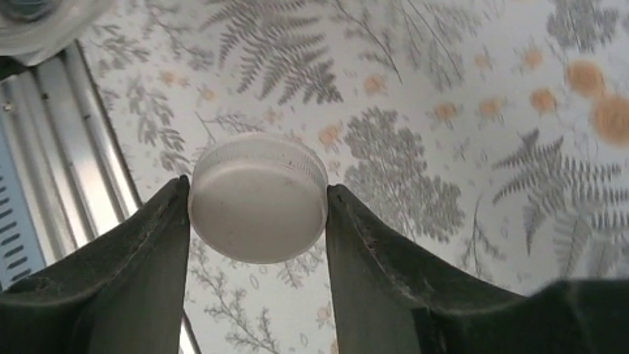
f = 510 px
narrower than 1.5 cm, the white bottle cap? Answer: No.
